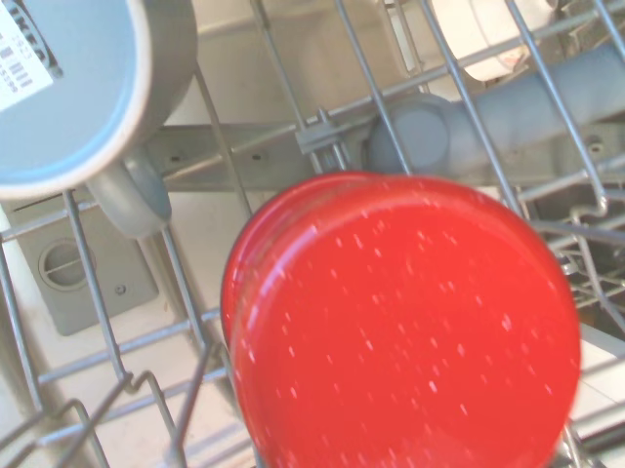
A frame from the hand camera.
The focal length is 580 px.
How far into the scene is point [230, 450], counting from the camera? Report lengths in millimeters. The camera is 493mm from point [230, 450].
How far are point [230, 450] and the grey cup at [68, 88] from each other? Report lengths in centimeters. Estimated: 40.8cm.
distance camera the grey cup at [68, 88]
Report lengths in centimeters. It's about 14.7cm away.
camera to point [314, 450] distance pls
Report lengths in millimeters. 125mm.
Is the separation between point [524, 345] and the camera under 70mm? no
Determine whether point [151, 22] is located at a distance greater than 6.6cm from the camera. yes
